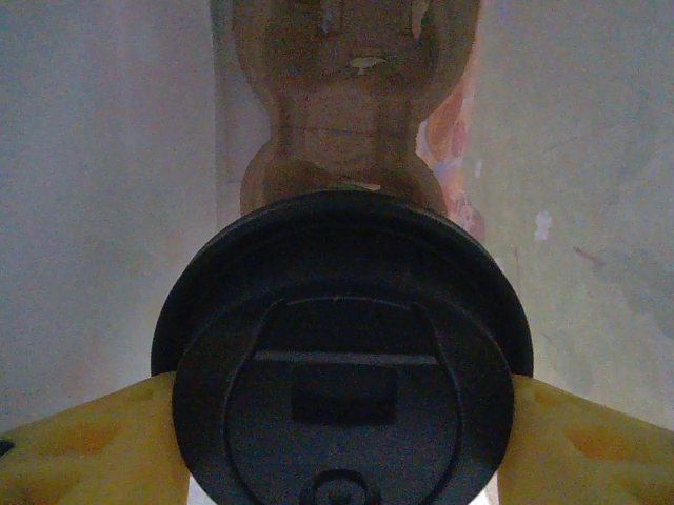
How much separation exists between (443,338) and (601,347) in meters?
0.05

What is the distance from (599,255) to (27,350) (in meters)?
0.29

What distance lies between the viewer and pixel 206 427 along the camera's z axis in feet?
0.26

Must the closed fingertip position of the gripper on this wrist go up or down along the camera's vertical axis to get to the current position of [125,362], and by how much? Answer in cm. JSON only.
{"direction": "down", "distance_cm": 3.3}

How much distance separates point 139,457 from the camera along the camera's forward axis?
0.07 meters

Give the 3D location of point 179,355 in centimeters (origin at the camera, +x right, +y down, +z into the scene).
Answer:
(-3.5, 2.3, 9.1)

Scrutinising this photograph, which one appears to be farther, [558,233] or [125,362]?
[125,362]

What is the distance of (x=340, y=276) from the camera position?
70mm

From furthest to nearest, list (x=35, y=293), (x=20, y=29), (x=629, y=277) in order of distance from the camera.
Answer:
(x=35, y=293) → (x=20, y=29) → (x=629, y=277)

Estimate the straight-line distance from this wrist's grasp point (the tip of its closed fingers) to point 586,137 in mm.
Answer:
92

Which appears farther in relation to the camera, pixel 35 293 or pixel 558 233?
pixel 35 293

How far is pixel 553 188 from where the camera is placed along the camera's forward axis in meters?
0.12

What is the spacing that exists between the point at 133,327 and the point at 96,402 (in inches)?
7.15

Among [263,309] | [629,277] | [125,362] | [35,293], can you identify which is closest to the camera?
[263,309]

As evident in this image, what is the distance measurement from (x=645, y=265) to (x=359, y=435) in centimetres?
7.4

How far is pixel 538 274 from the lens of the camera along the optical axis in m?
0.12

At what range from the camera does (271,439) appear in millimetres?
78

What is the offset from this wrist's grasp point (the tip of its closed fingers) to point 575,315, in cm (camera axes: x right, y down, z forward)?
(6.2, -1.8, 1.4)

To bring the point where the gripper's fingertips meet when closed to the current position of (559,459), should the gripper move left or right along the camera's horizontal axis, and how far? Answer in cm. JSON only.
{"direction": "right", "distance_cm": 3.4}

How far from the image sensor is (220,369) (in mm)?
74

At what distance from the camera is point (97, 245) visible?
0.724ft

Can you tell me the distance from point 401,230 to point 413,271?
12 mm

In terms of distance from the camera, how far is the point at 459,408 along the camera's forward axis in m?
0.08

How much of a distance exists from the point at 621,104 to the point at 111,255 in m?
0.23

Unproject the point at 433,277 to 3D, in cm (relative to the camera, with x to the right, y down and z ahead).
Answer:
(1.8, 0.5, 7.7)

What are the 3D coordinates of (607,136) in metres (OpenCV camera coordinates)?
(0.068, -0.029, 0.102)
